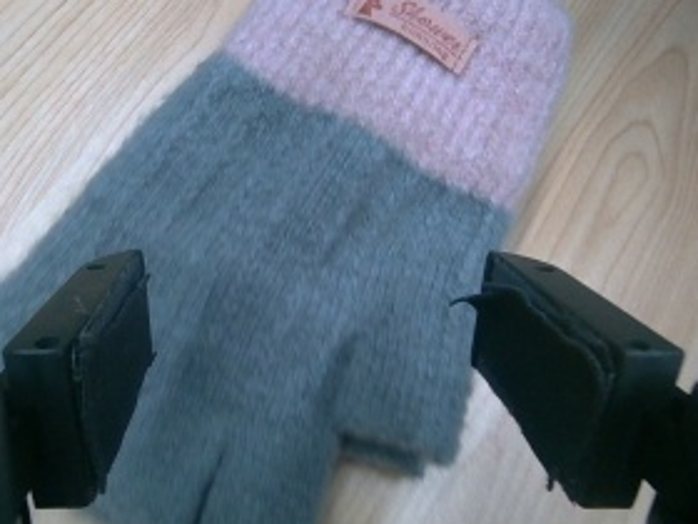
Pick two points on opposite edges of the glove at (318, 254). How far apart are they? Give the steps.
Physical span ≈ 11.8 cm
Opposite edges: (159, 108), (466, 390)
Span in the image = √((466 - 159)² + (390 - 108)²) = 417 px
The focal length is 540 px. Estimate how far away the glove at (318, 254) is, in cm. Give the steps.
Distance from the camera = focal length × physical span / span in the image = 540 × 11.8 / 417 = 15.3 cm
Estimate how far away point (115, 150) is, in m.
0.157
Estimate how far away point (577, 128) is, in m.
0.175
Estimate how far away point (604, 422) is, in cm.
7.0
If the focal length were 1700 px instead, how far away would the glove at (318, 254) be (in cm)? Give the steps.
Distance from the camera = focal length × physical span / span in the image = 1700 × 11.8 / 417 = 48.1 cm
